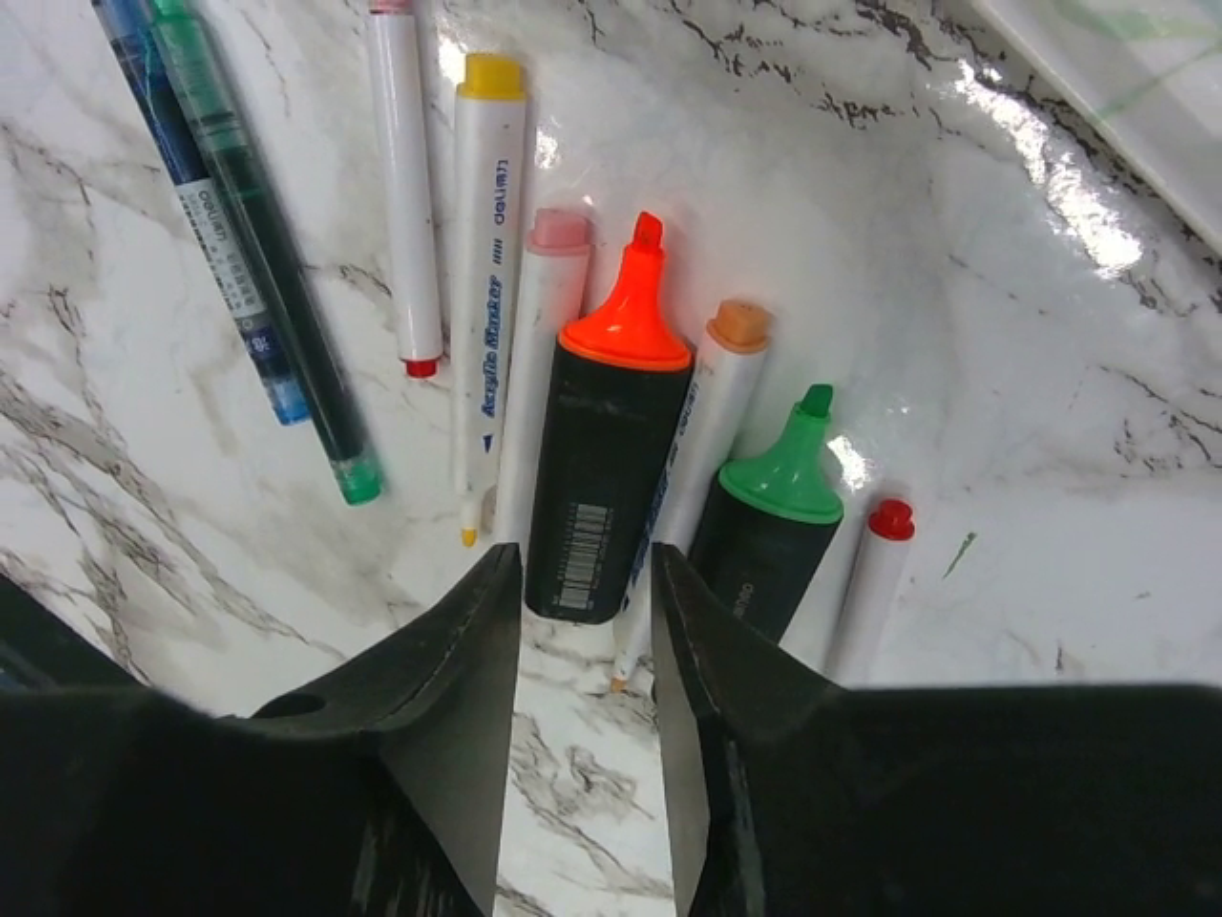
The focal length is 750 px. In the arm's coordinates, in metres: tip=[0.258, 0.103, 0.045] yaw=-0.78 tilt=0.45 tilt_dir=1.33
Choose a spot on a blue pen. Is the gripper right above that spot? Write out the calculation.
Blue pen: at (193, 191)
Where the gripper would land: (609, 512)
Error right in the image ≈ -0.091 m
Error up in the image ≈ 0.065 m
Image right, in the arm's axes = (cos(yaw), sin(yaw)) = (cos(-0.78), sin(-0.78)) = (0.711, -0.703)
Image up, in the arm's axes = (-sin(yaw), cos(yaw)) = (0.703, 0.711)
Move = error right · image right + error up · image up = -0.091 · (0.711, -0.703) + 0.065 · (0.703, 0.711) = (-0.019, 0.110) m
New position = tip + move = (0.258, 0.103) + (-0.019, 0.110) = (0.239, 0.213) m
Distance to move = √((-0.019)² + 0.110²) = 0.112 m
Lined up (within 0.02 m)? 0.112 ≥ 0.02, so no
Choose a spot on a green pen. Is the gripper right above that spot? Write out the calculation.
Green pen: at (205, 94)
Where the gripper would land: (609, 512)
Error right in the image ≈ -0.084 m
Error up in the image ≈ 0.084 m
Image right, in the arm's axes = (cos(yaw), sin(yaw)) = (cos(-0.78), sin(-0.78)) = (0.711, -0.703)
Image up, in the arm's axes = (-sin(yaw), cos(yaw)) = (0.703, 0.711)
Move = error right · image right + error up · image up = -0.084 · (0.711, -0.703) + 0.084 · (0.703, 0.711) = (-0.001, 0.119) m
New position = tip + move = (0.258, 0.103) + (-0.001, 0.119) = (0.257, 0.222) m
Distance to move = √((-0.001)² + 0.119²) = 0.119 m
Lined up (within 0.02 m)? 0.119 ≥ 0.02, so no
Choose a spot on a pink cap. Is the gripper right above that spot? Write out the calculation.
Pink cap: at (562, 230)
Where the gripper would land: (609, 512)
Error right in the image ≈ -0.010 m
Error up in the image ≈ 0.059 m
Image right, in the arm's axes = (cos(yaw), sin(yaw)) = (cos(-0.78), sin(-0.78)) = (0.711, -0.703)
Image up, in the arm's axes = (-sin(yaw), cos(yaw)) = (0.703, 0.711)
Move = error right · image right + error up · image up = -0.010 · (0.711, -0.703) + 0.059 · (0.703, 0.711) = (0.034, 0.049) m
New position = tip + move = (0.258, 0.103) + (0.034, 0.049) = (0.292, 0.152) m
Distance to move = √(0.034² + 0.049²) = 0.060 m
Lined up (within 0.02 m)? 0.060 ≥ 0.02, so no
